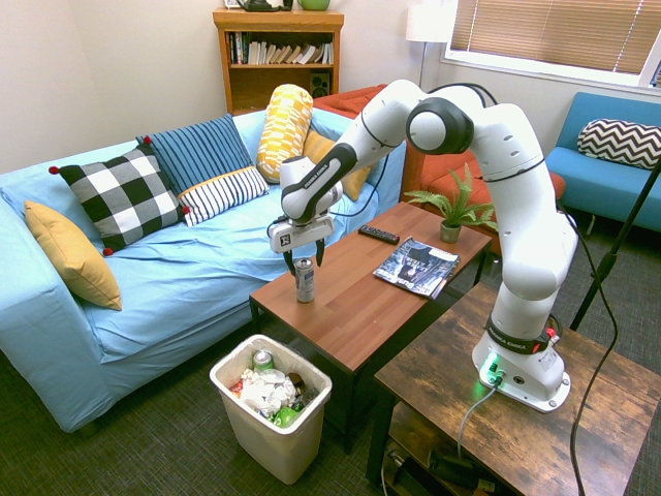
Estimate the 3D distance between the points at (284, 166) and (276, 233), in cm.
18.3
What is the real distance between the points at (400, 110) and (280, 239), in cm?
50.1
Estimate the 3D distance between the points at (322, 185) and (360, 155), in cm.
11.2
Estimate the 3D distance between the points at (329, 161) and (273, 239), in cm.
32.8
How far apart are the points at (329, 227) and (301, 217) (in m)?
0.238
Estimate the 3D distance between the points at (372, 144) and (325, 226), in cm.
39.1
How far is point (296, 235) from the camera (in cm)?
116.5
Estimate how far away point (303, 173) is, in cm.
106.4
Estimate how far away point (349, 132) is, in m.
0.884
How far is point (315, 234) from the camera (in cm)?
119.8
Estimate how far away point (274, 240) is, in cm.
113.2
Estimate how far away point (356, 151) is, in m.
0.876
